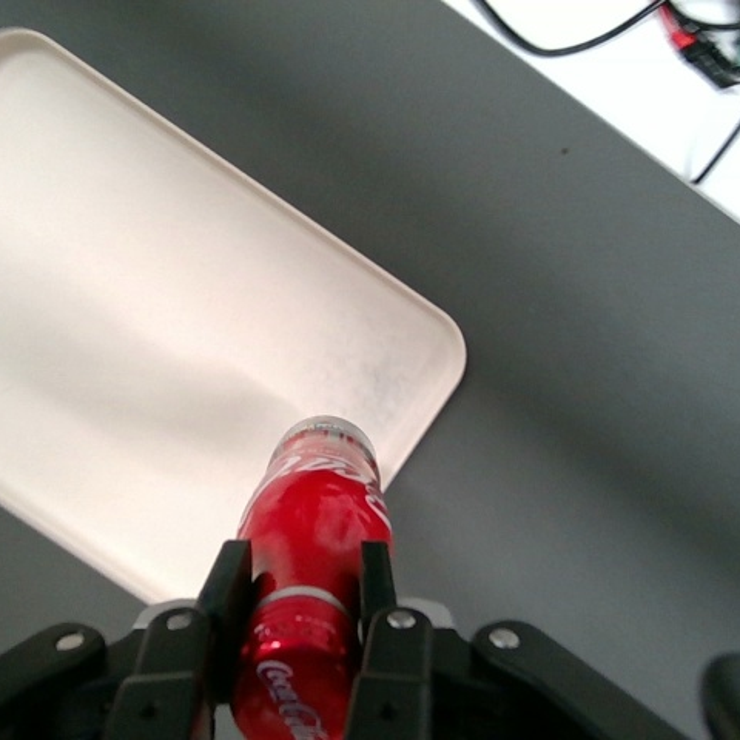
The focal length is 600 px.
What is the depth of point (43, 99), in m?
0.393
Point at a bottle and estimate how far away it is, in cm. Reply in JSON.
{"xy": [315, 507], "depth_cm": 16.8}
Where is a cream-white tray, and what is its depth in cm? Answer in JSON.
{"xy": [85, 315], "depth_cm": 39.6}
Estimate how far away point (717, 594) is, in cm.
41.7
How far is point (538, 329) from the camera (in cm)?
40.9
